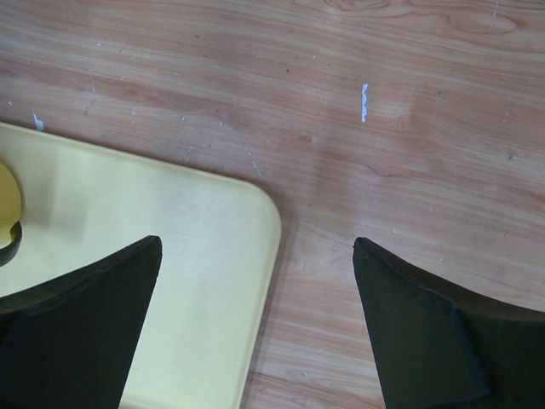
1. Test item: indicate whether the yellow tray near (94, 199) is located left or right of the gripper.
Left.
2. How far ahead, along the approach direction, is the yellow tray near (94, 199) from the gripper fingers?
9.0 cm.
